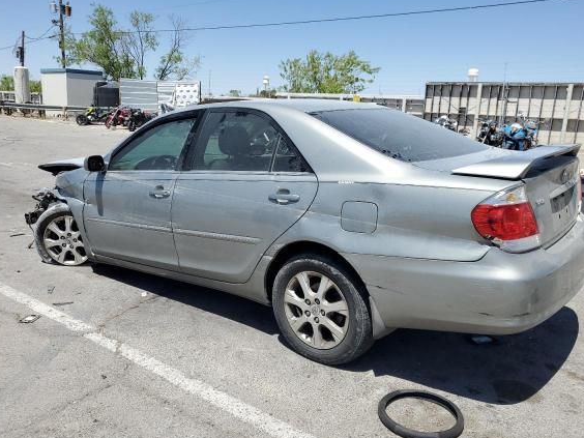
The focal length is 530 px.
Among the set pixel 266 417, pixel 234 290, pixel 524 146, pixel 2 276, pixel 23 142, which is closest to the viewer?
pixel 266 417

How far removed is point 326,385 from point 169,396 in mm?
913

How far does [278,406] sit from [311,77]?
224ft

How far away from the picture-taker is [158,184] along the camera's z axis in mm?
4079

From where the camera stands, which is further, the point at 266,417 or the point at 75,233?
the point at 75,233

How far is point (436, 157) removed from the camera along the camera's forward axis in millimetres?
3295

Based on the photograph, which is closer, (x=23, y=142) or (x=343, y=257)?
(x=343, y=257)

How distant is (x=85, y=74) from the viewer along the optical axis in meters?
40.7

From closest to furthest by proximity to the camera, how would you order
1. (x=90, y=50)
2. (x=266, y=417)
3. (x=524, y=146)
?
(x=266, y=417) < (x=524, y=146) < (x=90, y=50)

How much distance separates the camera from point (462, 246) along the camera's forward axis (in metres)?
2.76

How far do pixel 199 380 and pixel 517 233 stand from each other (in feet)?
6.52

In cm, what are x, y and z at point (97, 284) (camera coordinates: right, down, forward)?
(-180, 60, 490)

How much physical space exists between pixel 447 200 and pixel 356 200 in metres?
0.51

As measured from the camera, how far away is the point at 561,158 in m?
3.30

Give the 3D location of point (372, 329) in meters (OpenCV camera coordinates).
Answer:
(0.47, 0.65, 3.13)

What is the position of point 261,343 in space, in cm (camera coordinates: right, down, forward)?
(-21, 87, 372)

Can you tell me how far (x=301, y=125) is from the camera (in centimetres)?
343

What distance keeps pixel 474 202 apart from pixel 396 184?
1.41 feet

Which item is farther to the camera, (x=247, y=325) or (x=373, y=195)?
(x=247, y=325)

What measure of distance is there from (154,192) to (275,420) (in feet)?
6.73

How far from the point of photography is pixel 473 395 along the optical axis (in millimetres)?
3082

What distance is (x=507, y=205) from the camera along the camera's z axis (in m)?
2.71

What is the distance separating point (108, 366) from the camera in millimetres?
3369
